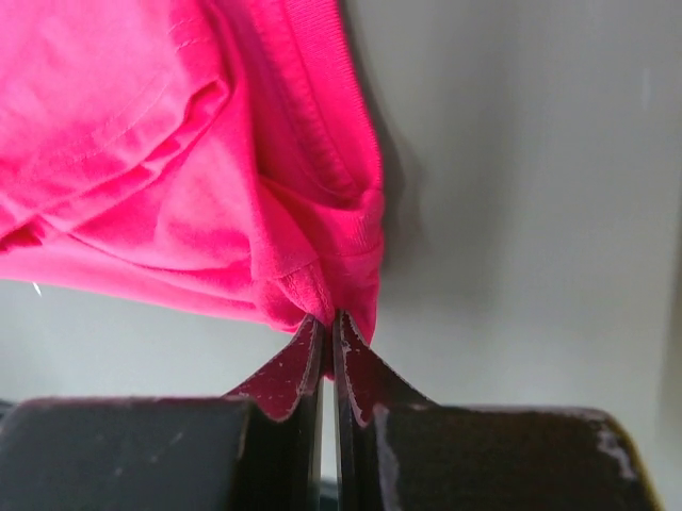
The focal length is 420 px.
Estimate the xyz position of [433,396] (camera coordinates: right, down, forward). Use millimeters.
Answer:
(39, 58, 175)

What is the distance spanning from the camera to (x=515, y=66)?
0.361 feet

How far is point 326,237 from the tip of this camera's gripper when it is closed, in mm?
30

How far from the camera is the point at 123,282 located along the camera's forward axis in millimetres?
190

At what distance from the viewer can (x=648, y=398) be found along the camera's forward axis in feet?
0.45

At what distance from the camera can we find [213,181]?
0.462 feet

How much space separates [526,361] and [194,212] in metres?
0.13

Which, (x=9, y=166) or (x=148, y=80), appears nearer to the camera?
(x=148, y=80)

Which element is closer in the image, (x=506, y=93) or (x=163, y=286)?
(x=506, y=93)

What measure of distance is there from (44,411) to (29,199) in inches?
7.39

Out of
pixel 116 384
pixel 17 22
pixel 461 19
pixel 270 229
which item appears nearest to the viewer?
pixel 461 19

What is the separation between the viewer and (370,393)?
2.99 inches

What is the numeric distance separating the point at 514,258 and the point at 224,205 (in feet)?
0.32

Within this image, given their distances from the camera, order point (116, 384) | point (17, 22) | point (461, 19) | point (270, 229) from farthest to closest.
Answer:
point (116, 384) → point (17, 22) → point (270, 229) → point (461, 19)

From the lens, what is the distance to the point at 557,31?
0.338ft

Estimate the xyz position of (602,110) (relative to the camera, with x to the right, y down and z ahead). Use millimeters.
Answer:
(68, -39, 107)

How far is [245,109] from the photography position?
0.437 feet

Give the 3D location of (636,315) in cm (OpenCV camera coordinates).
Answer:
(9.1, 1.7, 12.7)

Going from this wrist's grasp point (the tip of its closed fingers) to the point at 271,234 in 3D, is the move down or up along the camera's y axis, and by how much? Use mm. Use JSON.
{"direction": "up", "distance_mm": 28}

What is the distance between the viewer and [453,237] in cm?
13.9

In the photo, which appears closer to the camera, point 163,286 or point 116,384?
point 163,286

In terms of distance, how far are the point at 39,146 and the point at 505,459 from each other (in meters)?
0.21

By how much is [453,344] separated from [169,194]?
0.12 metres

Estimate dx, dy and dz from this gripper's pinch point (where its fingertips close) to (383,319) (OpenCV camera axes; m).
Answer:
(0.020, 0.004, 0.018)

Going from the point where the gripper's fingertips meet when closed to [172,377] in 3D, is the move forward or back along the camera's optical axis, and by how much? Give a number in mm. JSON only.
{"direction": "forward", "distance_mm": 99}

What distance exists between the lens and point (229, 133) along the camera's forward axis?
0.439 ft

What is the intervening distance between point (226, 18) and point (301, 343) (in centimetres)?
10.3
